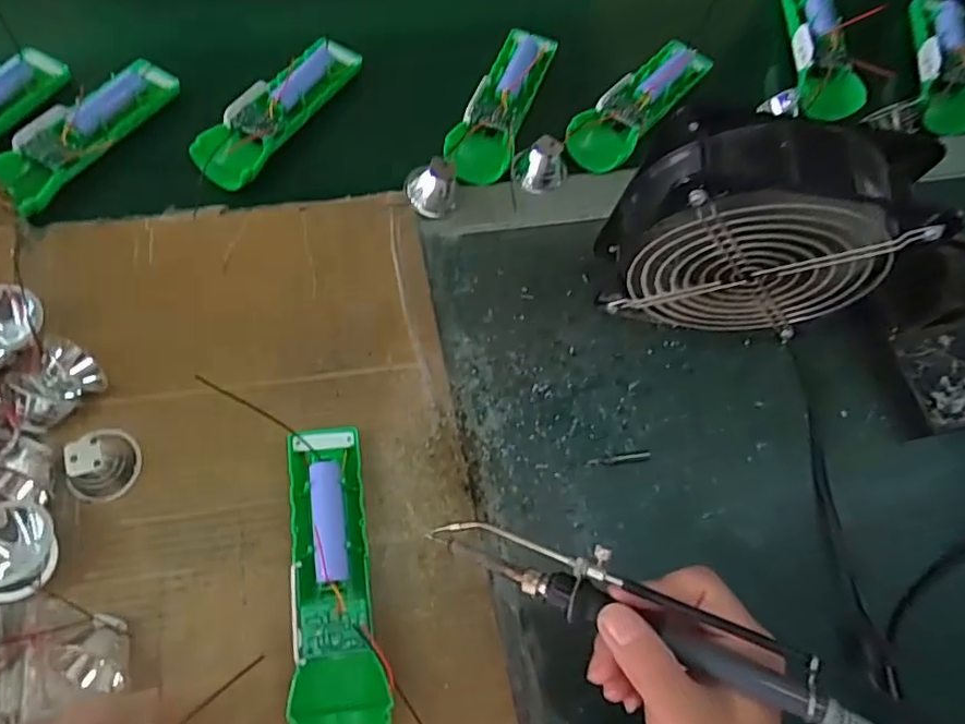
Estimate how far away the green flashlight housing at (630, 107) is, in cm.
47.4
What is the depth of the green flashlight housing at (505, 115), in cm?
47.8
